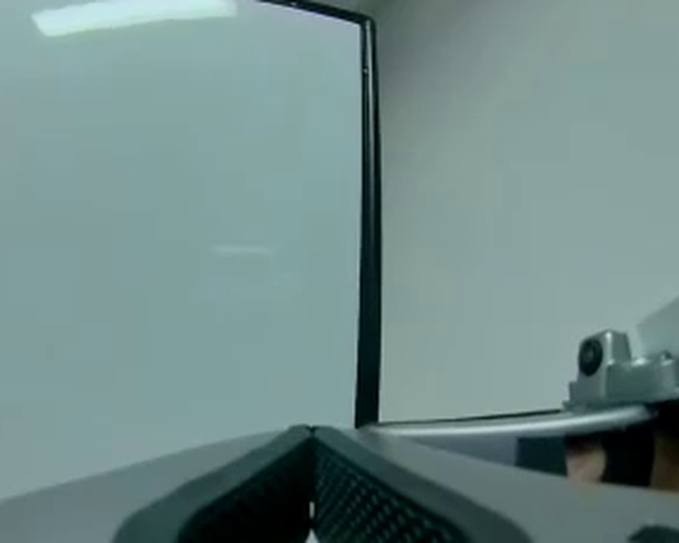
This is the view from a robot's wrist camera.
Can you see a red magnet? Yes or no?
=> No
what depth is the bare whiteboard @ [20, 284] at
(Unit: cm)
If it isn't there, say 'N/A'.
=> Approx. 21.3 cm
